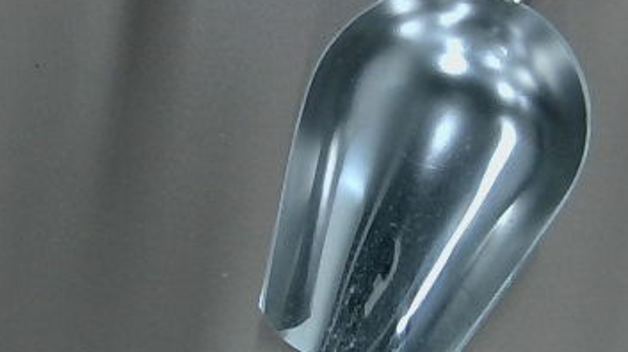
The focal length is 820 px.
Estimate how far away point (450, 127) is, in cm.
29.1
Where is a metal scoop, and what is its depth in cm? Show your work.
Location: (440, 146)
Edge pixels: (374, 4), (587, 110)
Size in pixels = √((587 − 374)² + (110 − 4)²) = 238 px
Actual size ≈ 8.0 cm
Depth = focal length × actual size / size in pixels = 820 × 8.0 / 238 = 27.6 cm
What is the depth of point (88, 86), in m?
0.324
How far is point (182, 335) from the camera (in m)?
0.320
